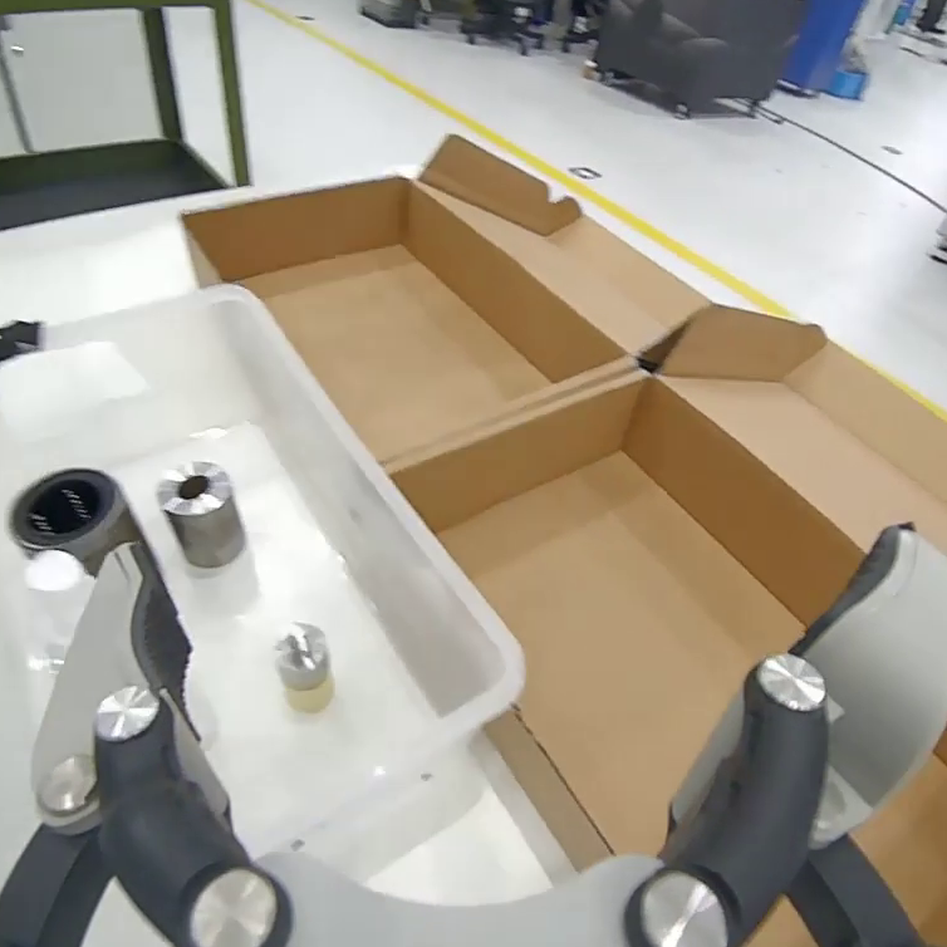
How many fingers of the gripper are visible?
Two fingers of the gripper are visible.
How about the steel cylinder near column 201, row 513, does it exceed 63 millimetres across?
No.
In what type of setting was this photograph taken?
An indoor workshop or industrial space.
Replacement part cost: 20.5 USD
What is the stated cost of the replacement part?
The stated cost of the replacement part is 20.5 USD.
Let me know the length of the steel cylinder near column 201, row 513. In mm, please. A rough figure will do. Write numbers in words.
Fifty-seven millimetres.
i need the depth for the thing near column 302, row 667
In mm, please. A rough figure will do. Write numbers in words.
Two hundred seventy-seven millimetres.
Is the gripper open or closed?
It is open.
